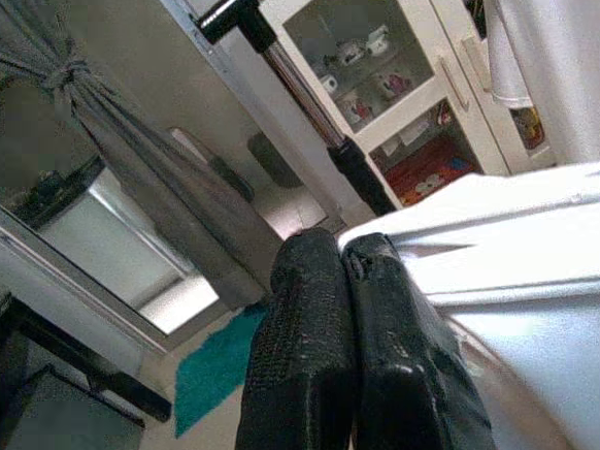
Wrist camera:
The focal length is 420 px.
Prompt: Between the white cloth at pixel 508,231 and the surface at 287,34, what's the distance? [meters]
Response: 0.888 meters

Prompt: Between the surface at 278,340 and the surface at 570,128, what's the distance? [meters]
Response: 0.636 meters

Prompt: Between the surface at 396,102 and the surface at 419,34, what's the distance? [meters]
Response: 0.166 meters

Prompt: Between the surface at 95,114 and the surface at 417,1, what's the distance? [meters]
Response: 0.846 meters

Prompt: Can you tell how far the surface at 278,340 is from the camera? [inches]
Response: 2.4 inches

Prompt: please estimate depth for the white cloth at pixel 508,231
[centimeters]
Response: 8.7 centimeters

